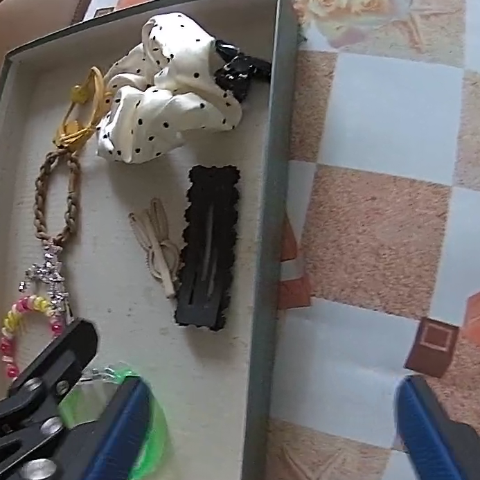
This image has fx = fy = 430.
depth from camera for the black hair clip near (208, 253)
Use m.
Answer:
Maybe 0.209 m.
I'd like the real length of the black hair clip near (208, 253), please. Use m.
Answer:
Probably 0.079 m.
